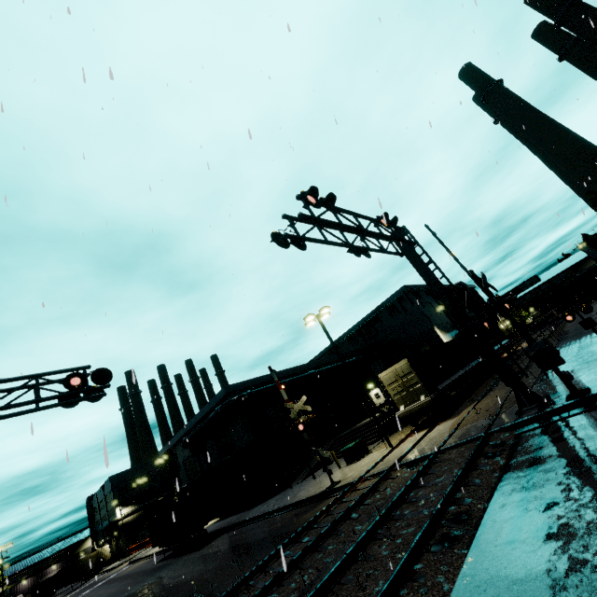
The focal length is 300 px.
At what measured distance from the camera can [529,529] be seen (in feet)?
17.2

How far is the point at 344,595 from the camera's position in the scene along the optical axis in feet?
20.1

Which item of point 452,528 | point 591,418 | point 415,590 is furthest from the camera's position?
point 591,418

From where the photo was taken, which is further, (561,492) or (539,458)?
(539,458)

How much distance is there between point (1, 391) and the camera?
1014 cm

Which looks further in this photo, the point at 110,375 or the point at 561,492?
the point at 110,375

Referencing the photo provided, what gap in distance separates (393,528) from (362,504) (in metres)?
3.42

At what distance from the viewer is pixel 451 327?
167ft

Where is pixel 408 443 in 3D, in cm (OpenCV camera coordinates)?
(619, 819, 1686)

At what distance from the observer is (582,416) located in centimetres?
861

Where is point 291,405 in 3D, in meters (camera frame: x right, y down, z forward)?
(-0.42, 6.43, 17.97)

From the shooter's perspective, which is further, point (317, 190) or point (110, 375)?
point (110, 375)

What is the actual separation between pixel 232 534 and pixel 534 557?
21533 mm

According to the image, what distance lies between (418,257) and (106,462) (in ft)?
44.5

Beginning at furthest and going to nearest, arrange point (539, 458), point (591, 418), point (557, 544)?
point (591, 418) → point (539, 458) → point (557, 544)

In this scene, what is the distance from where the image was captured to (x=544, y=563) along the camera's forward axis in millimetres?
4371

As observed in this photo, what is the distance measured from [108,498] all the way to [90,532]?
17.8m

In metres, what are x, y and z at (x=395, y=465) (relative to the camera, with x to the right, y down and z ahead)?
(4.33, 7.47, 13.40)

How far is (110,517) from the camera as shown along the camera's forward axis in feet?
211

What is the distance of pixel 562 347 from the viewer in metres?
21.4

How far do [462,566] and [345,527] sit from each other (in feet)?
18.3

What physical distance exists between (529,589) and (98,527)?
100123mm

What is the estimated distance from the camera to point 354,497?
495 inches
